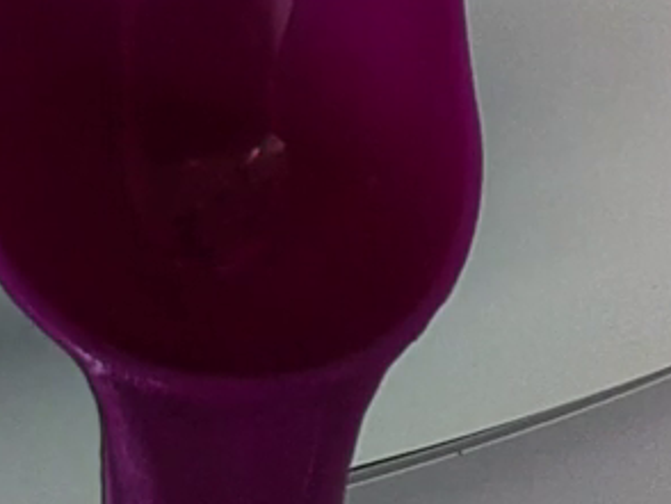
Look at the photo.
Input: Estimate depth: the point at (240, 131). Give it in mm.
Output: Somewhere near 115 millimeters.
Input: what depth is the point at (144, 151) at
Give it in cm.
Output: About 11.1 centimeters from the camera.
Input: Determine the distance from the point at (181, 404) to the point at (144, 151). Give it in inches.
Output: Roughly 2.2 inches.
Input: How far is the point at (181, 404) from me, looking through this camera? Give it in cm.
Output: It's about 6.7 centimeters away.
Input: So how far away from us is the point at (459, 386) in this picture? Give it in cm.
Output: Around 38.3 centimeters.
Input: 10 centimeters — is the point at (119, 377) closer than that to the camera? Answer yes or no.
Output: yes
